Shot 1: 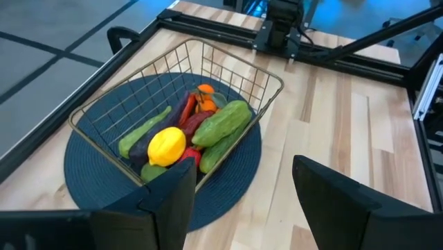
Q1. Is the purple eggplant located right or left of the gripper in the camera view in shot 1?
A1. left

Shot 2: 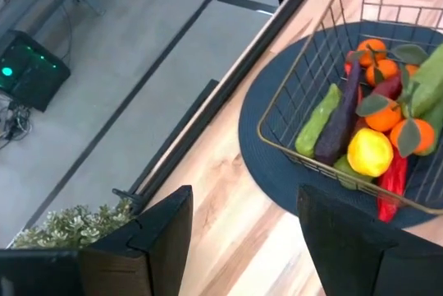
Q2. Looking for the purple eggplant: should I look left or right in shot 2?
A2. right

